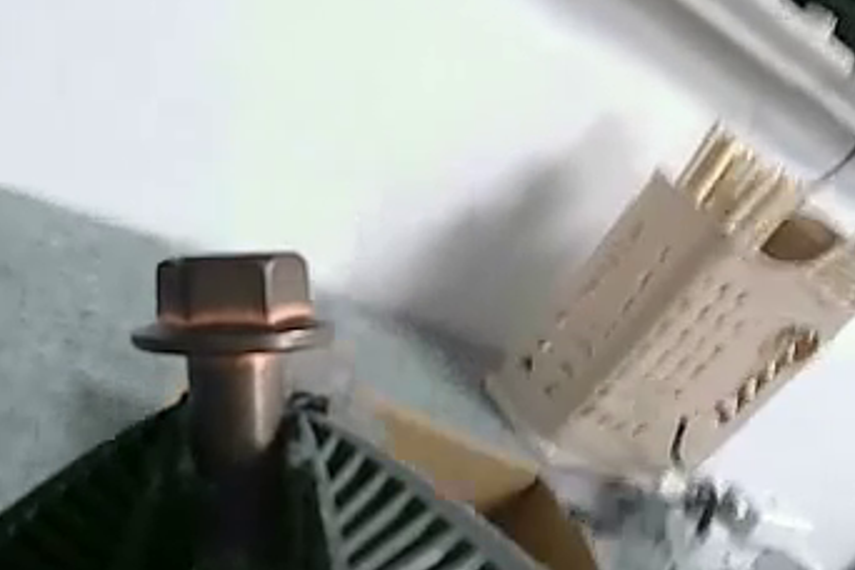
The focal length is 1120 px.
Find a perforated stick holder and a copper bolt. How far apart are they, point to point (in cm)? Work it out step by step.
Perforated stick holder: pixel (716, 286), depth ≈ 59.1 cm
Copper bolt: pixel (233, 311), depth ≈ 13.0 cm
Offset in the image plane ≈ 23.6 cm
Depth offset = 59.1 − 13.0 = 46.1 cm
Distance = √(offset in the image plane² + depth offset²) = √(23.6² + 46.1²) = 51.8 cm
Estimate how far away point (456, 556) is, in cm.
10.2
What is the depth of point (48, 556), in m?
0.107
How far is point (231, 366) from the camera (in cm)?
12.8
